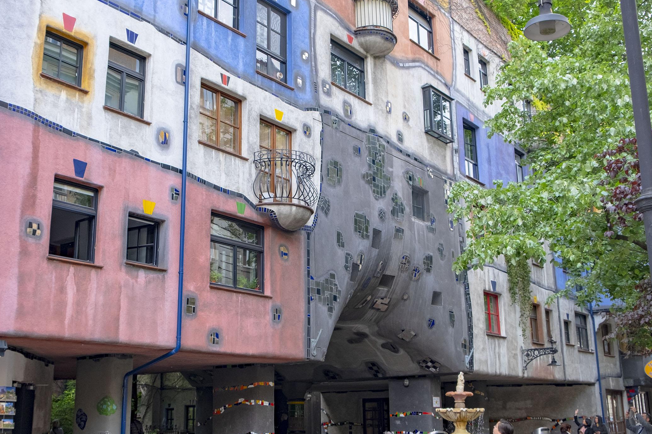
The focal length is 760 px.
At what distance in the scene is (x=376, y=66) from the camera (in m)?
19.6

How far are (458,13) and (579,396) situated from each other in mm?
15383

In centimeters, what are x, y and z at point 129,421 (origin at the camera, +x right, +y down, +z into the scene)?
(-391, 408, 1514)

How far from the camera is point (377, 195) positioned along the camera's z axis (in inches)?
716

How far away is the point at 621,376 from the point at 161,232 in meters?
25.9

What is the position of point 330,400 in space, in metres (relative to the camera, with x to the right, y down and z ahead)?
(0.16, 7.19, 29.58)

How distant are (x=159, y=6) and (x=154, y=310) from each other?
5.66 metres

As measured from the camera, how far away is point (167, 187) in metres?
13.5

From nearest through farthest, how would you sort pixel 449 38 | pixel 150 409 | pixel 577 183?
pixel 577 183 < pixel 449 38 < pixel 150 409

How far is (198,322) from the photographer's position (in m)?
13.5

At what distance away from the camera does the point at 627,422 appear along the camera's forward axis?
1768 centimetres

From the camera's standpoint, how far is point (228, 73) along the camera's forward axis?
15188 mm

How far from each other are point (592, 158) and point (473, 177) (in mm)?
7342

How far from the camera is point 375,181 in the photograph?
18217 mm

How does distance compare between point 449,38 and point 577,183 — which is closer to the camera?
point 577,183

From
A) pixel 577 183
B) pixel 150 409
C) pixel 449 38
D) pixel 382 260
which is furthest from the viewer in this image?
pixel 150 409

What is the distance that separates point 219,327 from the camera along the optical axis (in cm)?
1387

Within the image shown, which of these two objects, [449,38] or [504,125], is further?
[449,38]

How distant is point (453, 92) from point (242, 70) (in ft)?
31.5

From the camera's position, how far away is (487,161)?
24.6 m

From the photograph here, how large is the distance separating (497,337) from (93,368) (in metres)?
12.7

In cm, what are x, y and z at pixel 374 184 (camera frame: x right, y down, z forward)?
(116, -79, 1815)

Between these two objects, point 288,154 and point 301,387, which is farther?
point 301,387
